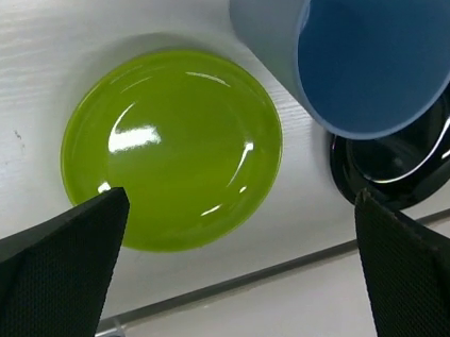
Prompt: If the image were rotated 180 degrees, which side would the blue cup be on, right or left?
Response: left

Prompt: Suppose the blue cup was the goal and the gripper had been traveling to the left as the camera sees it. Has it stopped short or overshot?
Response: overshot

